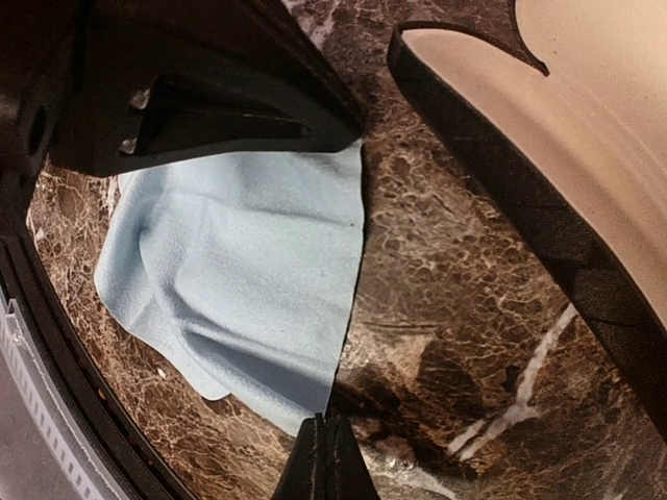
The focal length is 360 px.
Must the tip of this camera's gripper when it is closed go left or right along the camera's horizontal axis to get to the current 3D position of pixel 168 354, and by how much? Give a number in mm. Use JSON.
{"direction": "left", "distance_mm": 66}

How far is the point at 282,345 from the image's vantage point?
0.388 ft

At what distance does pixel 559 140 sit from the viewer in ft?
0.280

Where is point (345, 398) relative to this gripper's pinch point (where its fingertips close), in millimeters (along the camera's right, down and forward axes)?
(7, -3, 18)

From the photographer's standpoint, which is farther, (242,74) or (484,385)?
(484,385)

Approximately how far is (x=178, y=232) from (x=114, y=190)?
0.190 ft

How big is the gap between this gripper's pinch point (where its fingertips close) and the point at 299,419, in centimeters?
1.8

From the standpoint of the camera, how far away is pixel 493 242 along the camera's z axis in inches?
3.78

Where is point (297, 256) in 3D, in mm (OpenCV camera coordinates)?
(-9, 2, 117)

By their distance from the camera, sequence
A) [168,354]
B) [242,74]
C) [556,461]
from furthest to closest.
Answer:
[168,354]
[556,461]
[242,74]

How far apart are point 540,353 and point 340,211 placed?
7.6 centimetres

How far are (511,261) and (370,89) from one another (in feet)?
0.232

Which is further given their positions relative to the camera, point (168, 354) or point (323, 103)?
point (168, 354)

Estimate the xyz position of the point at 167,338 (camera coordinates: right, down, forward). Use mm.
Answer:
(-64, 36, 135)

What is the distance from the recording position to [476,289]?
0.320 ft

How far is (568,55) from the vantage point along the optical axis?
7.7 cm

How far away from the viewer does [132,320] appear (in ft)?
0.454

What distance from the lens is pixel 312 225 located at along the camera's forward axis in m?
0.116

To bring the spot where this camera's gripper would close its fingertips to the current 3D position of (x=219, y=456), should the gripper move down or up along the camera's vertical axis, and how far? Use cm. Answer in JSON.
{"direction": "down", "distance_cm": 3.6}

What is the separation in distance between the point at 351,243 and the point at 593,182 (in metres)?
0.078

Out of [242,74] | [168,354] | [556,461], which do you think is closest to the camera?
[242,74]

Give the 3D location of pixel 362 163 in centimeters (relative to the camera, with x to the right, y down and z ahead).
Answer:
(1.2, -2.8, 11.1)

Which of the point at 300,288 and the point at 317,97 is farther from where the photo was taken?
the point at 300,288

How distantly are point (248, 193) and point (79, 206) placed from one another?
4.77 inches

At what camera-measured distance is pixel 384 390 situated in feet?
0.350

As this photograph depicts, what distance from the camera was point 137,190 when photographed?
133 millimetres

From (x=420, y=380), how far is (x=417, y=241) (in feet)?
0.141
